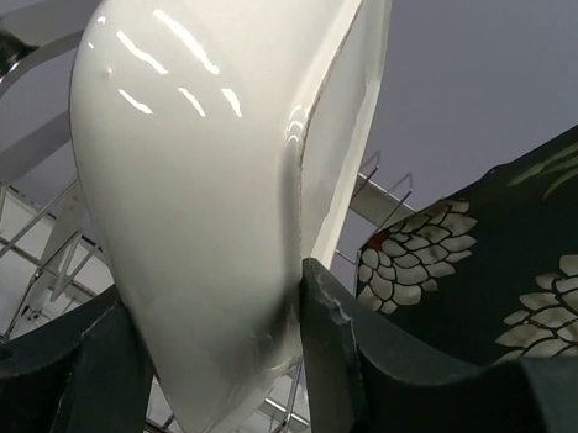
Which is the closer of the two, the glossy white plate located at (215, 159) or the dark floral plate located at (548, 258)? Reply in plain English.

The glossy white plate, it seems.

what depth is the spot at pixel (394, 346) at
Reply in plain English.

8.2 centimeters, roughly.

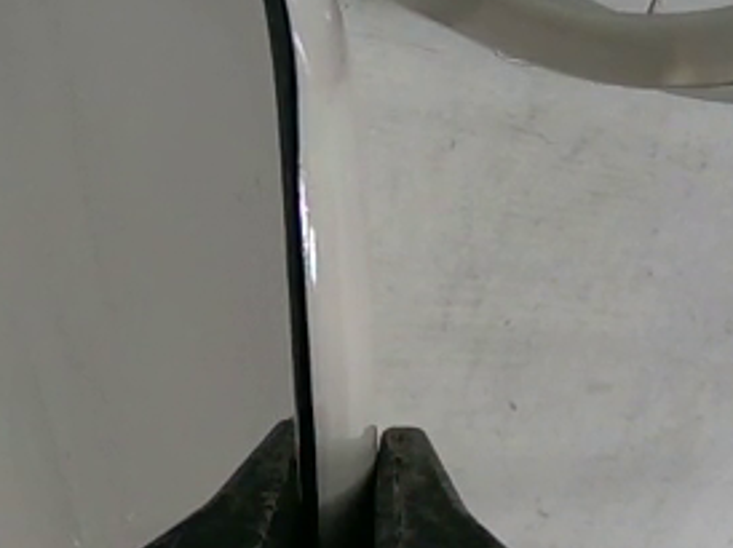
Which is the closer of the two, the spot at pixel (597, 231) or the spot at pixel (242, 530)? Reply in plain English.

The spot at pixel (242, 530), it seems.

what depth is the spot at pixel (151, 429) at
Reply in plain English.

18.6 centimeters, roughly.

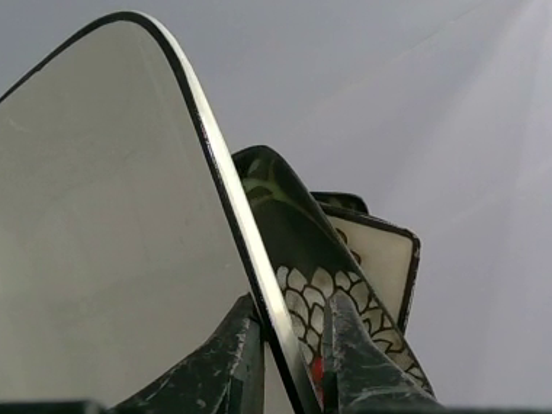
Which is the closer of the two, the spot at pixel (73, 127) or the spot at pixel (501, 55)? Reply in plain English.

The spot at pixel (73, 127), it seems.

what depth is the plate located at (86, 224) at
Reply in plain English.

19.3 centimeters, roughly.

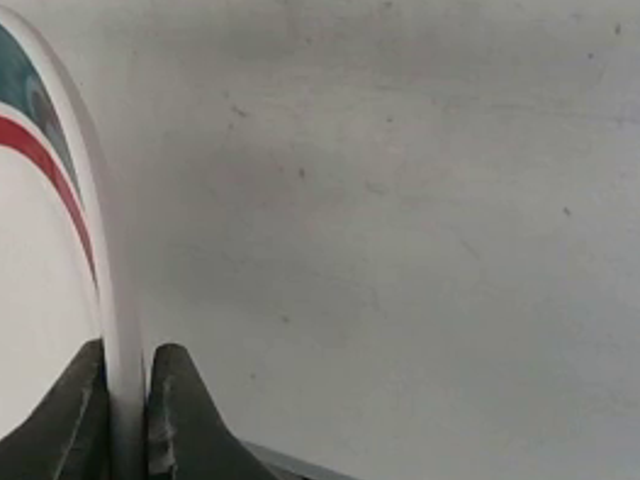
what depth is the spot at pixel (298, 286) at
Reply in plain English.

38.1 centimeters, roughly.

